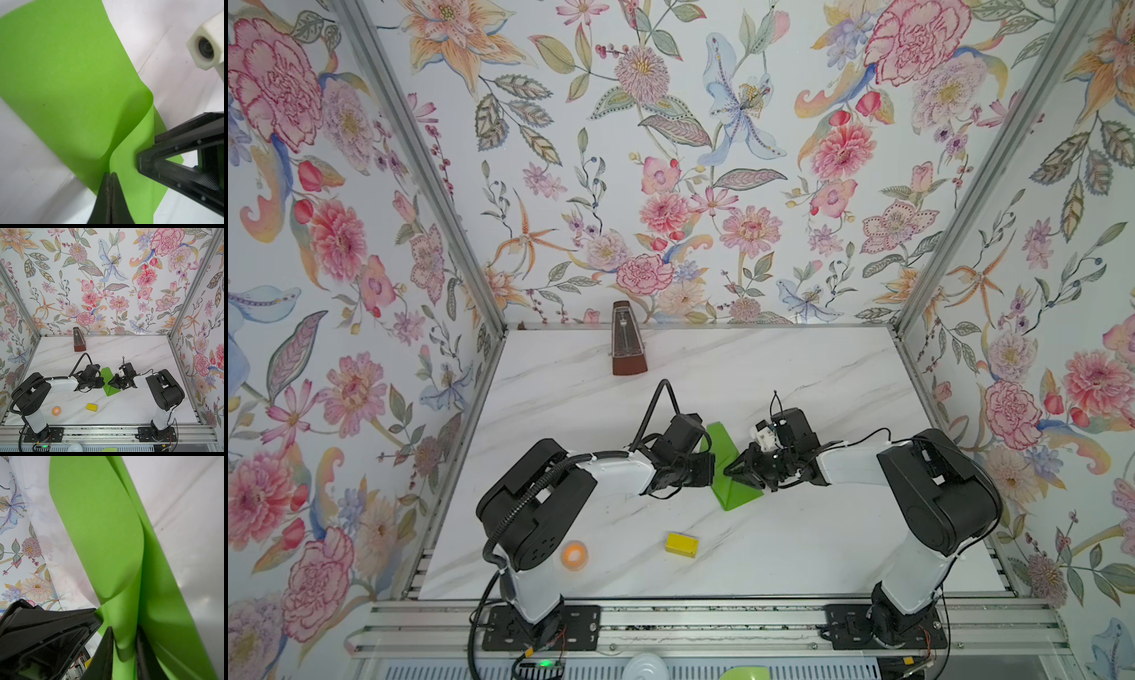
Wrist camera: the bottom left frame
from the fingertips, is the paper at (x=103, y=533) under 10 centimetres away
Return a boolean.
True
